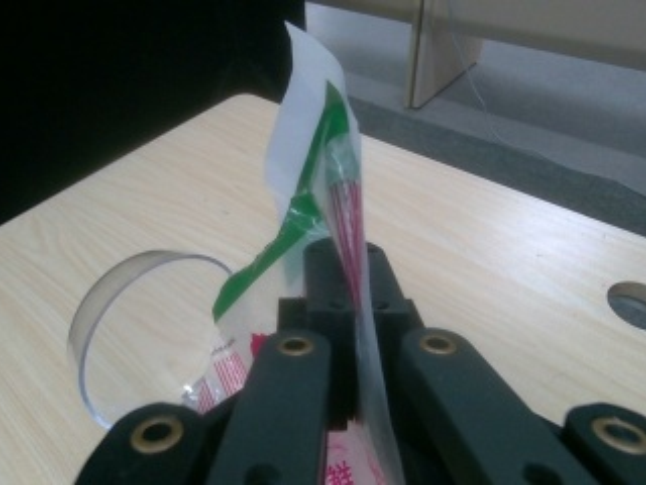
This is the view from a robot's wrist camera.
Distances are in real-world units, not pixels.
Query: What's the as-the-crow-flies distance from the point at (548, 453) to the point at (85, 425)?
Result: 33.1 cm
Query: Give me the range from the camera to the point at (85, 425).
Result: 29.8 cm
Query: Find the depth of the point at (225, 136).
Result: 55.4 cm
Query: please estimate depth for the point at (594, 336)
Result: 34.3 cm
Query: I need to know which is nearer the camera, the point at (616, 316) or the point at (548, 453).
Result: The point at (548, 453)
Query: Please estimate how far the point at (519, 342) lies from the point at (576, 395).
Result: 4.9 cm
